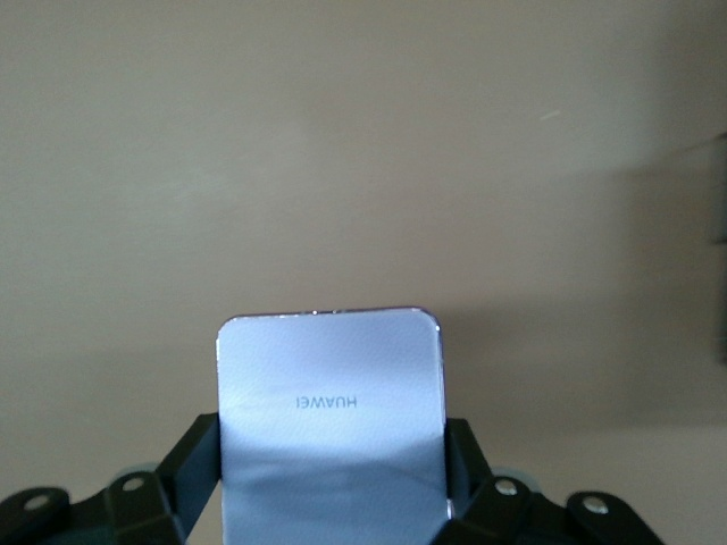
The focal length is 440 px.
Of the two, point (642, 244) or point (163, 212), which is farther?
point (642, 244)

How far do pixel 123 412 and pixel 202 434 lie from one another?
24.8 centimetres

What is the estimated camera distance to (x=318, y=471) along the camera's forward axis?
0.467ft

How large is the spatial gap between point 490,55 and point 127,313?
1.128 ft

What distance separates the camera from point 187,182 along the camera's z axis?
0.330 metres

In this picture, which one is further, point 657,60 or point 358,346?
point 657,60

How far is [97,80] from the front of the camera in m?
0.321

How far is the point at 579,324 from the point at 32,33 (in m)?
0.472

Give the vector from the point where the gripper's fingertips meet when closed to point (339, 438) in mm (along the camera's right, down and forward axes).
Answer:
(2, -6, -21)

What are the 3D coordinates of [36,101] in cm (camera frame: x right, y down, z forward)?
(-24.2, -12.7, 31.9)

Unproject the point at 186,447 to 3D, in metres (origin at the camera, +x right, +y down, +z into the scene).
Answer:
(-0.053, 0.051, 0.129)

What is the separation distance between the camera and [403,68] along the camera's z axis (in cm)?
33.7

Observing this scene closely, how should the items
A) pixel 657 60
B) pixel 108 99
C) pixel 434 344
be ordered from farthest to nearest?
pixel 657 60 > pixel 108 99 > pixel 434 344

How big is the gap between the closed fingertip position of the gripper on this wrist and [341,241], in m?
0.197

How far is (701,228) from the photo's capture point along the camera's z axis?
0.363 meters

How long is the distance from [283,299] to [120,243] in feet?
0.422

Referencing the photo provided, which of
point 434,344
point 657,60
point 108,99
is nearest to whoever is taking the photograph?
point 434,344

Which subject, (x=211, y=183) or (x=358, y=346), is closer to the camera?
(x=358, y=346)

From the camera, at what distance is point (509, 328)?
355mm

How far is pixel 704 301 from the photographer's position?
1.203 feet

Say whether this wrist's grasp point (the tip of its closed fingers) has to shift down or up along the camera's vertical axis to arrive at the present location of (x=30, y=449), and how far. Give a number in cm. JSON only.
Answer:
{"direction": "down", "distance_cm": 7.4}

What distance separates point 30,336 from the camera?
32.8 cm

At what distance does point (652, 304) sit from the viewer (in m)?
0.363

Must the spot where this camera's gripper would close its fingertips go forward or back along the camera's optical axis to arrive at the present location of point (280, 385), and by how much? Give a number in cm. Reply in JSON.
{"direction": "back", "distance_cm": 1.9}

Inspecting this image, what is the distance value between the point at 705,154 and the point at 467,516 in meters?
0.398

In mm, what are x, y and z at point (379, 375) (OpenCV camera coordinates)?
(4, 33, 144)

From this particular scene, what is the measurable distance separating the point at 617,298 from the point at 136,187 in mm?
390
